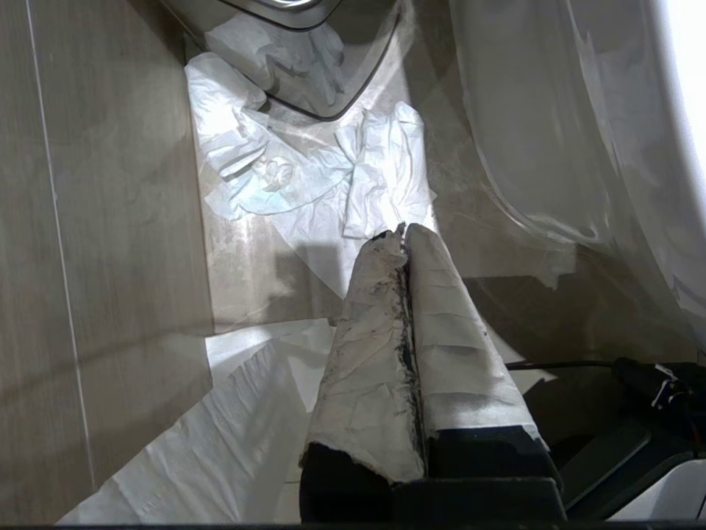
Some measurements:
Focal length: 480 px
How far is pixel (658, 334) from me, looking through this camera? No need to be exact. ~58cm.
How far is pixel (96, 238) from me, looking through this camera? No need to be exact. ~38cm.
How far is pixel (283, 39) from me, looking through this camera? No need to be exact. ~51cm.
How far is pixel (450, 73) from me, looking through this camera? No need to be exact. ~58cm.
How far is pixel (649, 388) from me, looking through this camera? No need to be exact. ~45cm.
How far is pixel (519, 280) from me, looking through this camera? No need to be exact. ~58cm.
